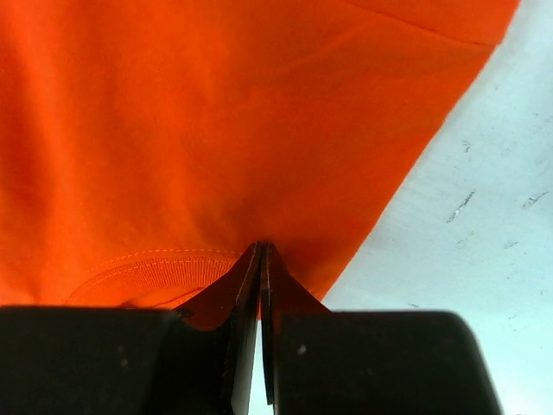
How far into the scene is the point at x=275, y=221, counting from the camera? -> 13.6 cm
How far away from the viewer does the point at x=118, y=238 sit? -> 15.1 cm
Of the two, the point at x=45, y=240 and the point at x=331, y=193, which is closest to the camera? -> the point at x=331, y=193
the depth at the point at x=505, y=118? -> 10.7 cm
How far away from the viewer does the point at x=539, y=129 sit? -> 10.8 cm
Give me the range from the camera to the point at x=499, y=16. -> 9.2 cm
